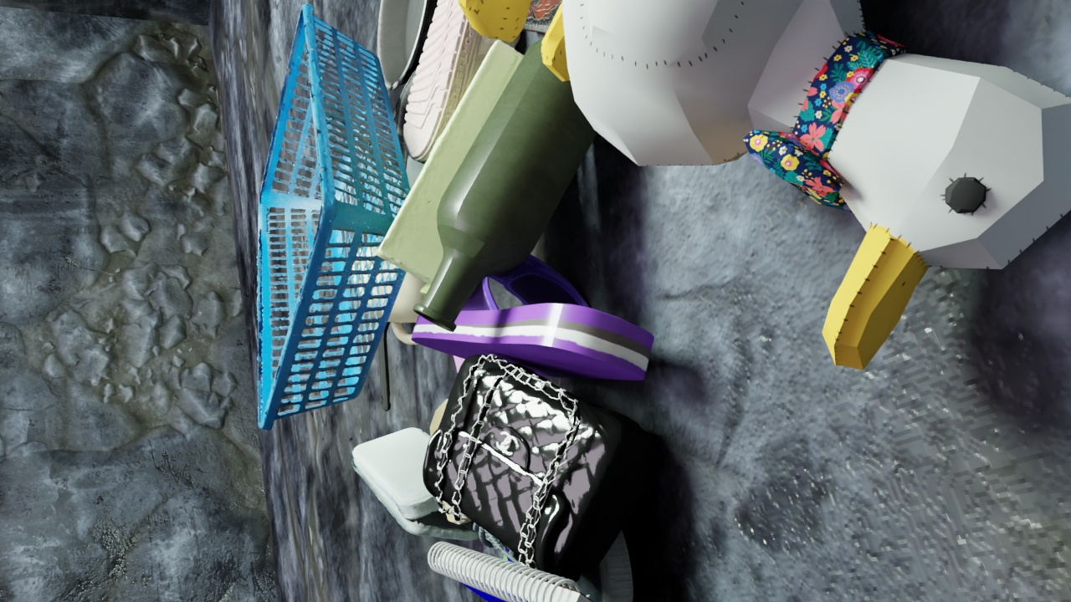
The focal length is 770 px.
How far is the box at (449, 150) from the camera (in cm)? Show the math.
Opposite edges: (514, 48), (403, 270)
Physical size parallel to the image plane ≈ 19.0 cm
Apparent size = √((514 − 403)² + (270 − 48)²) = 248 px
Depth = focal length × physical size / apparent size = 770 × 19.0 / 248 = 59.0 cm
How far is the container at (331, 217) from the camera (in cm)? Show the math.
Opposite edges: (310, 5), (283, 418)
Physical size parallel to the image plane ≈ 39.8 cm
Apparent size = √((310 − 283)² + (418 − 5)²) = 414 px
Depth = focal length × physical size / apparent size = 770 × 39.8 / 414 = 74.0 cm
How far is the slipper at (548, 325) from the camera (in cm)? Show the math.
Opposite edges: (419, 317), (650, 352)
Physical size parallel to the image plane ≈ 17.8 cm
Apparent size = √((650 − 419)² + (352 − 317)²) = 234 px
Depth = focal length × physical size / apparent size = 770 × 17.8 / 234 = 58.6 cm
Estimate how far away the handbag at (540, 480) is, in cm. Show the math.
Opposite edges: (441, 419), (629, 514)
Physical size parallel to the image plane ≈ 14.6 cm
Apparent size = √((629 − 441)² + (514 − 419)²) = 211 px
Depth = focal length × physical size / apparent size = 770 × 14.6 / 211 = 53.3 cm
